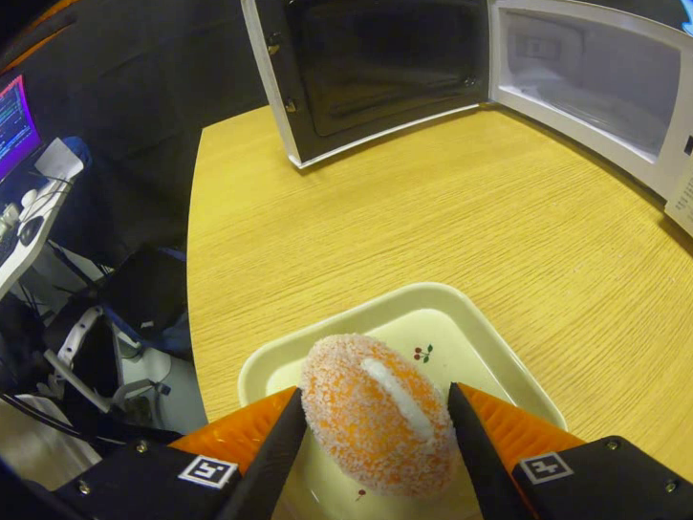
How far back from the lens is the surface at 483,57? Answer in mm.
Roughly 317 millimetres from the viewpoint.
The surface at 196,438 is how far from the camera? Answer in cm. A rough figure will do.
Somewhere near 9 centimetres.
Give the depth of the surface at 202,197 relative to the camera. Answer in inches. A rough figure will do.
It's 14 inches away.
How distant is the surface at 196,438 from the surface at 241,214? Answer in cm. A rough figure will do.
The distance is about 26 centimetres.
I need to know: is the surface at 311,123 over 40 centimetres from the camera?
no
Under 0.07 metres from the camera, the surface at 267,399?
no
